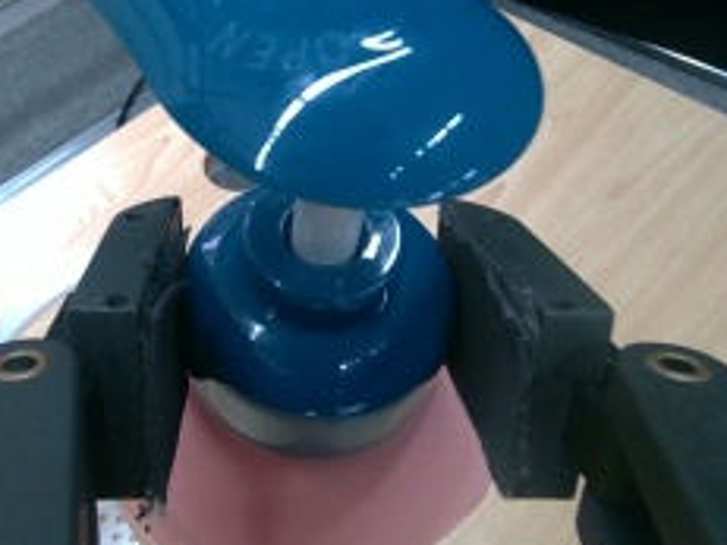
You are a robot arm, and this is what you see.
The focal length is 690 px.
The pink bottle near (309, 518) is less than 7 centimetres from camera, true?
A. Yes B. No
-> B. No
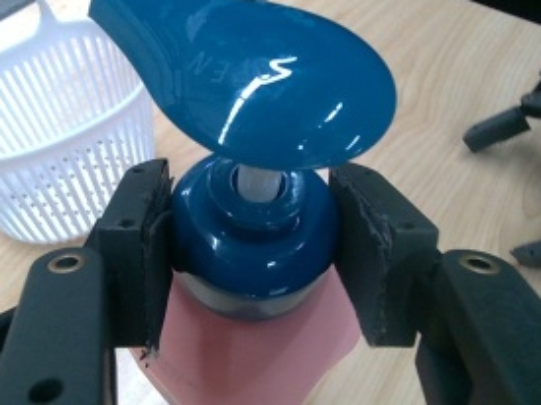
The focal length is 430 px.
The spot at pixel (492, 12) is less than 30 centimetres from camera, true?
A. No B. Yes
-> A. No
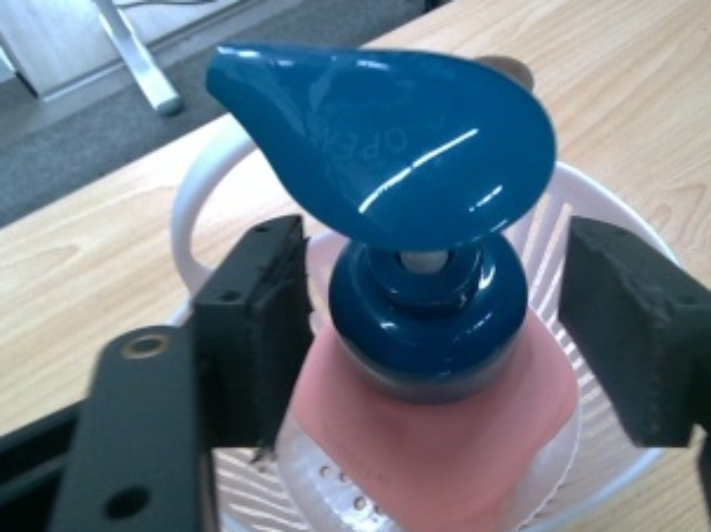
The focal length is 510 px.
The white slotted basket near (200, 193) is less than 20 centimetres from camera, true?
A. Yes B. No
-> A. Yes
